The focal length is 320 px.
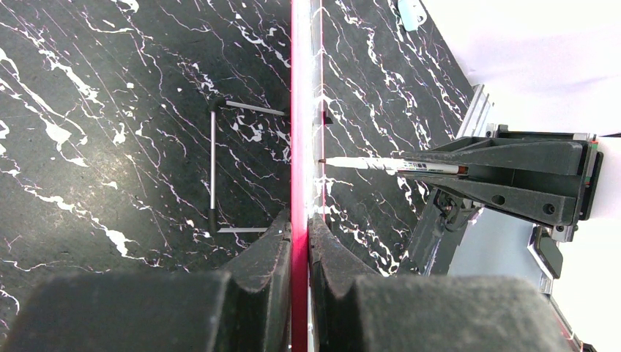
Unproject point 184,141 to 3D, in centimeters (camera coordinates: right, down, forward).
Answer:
(-12.9, -4.0, 34.1)

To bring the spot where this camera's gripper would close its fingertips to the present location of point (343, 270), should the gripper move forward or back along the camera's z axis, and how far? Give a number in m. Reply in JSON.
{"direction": "back", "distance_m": 0.071}

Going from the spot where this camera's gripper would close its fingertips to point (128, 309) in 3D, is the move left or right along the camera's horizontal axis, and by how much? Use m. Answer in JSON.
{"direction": "left", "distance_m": 0.016}

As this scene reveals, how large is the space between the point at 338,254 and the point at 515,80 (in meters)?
0.835

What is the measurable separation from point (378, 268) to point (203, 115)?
0.339 metres

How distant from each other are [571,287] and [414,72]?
0.798m

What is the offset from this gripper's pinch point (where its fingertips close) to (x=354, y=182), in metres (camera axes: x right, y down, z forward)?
(0.078, -0.013, 0.334)

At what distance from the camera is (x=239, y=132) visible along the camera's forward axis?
1.252 ft

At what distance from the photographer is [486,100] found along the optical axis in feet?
2.556

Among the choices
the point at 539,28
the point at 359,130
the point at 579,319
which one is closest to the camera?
the point at 359,130

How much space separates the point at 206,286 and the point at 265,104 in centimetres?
39.1

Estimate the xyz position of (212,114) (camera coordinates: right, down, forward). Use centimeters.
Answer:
(-10.6, -7.4, 36.3)

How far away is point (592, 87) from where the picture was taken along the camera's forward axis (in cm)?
66.5

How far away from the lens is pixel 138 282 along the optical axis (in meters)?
0.034

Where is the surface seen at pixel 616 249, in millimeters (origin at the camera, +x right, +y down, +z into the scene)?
(860, 194, 864)

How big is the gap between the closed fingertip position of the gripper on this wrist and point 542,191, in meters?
0.201

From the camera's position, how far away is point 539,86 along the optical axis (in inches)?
28.12

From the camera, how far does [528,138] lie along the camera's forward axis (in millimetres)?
254

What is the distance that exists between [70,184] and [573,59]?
34.58 inches

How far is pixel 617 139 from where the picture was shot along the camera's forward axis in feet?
0.688

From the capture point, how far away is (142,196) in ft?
1.018

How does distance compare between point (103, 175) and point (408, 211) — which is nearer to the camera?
point (103, 175)

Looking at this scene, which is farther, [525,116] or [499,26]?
[525,116]

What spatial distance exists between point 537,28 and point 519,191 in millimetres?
586

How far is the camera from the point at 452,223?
0.610 metres

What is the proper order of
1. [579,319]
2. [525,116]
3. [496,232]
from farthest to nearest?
[579,319] → [525,116] → [496,232]

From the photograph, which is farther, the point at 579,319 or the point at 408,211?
the point at 579,319
